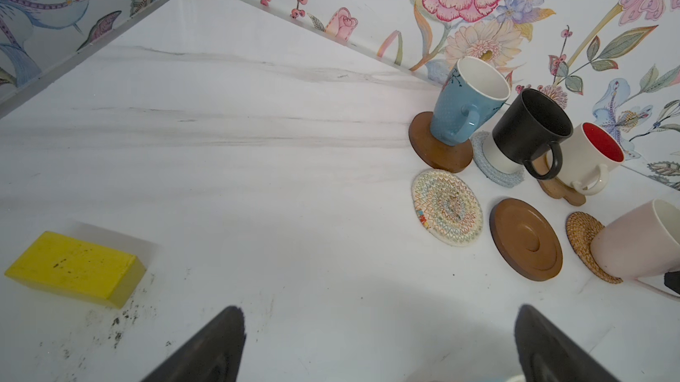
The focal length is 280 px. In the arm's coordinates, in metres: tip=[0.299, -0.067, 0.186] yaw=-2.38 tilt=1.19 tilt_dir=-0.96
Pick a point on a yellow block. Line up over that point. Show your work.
Yellow block: pixel (66, 266)
Where the gripper would land: (302, 374)
Error right in the image ~ -0.169 m
Error up in the image ~ 0.049 m
Image right, in the arm's axes = (cos(yaw), sin(yaw)) = (cos(-2.38), sin(-2.38)) = (-0.724, -0.690)
Image up, in the arm's axes = (-sin(yaw), cos(yaw)) = (0.690, -0.724)
Move = error right * image right + error up * image up = -0.169 * (-0.724, -0.690) + 0.049 * (0.690, -0.724) = (0.156, 0.081) m
Target = tip + move = (0.299, -0.067) + (0.156, 0.081) = (0.455, 0.014) m
Distance to move = sqrt(0.156**2 + 0.081**2) = 0.176 m
Lined up before the move (within 0.02 m)? 0.176 >= 0.02, so no
